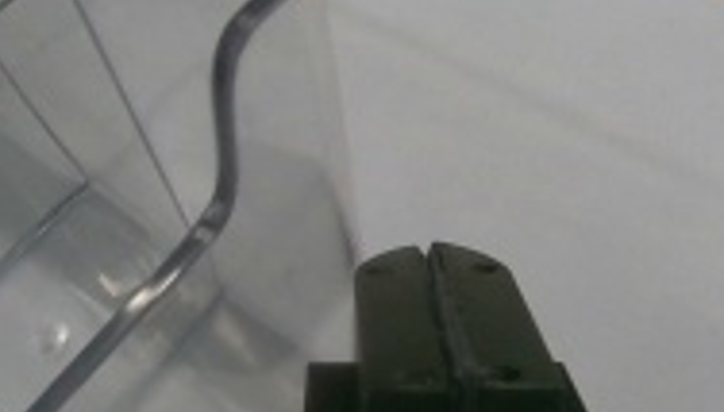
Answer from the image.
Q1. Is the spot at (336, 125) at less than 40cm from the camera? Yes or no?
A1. yes

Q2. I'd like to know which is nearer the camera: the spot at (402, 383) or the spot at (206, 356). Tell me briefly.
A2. The nearer one is the spot at (402, 383).

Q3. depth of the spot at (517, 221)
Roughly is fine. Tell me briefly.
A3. Looks like 17cm.

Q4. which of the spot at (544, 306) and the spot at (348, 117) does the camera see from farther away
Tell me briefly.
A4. Probably the spot at (348, 117).

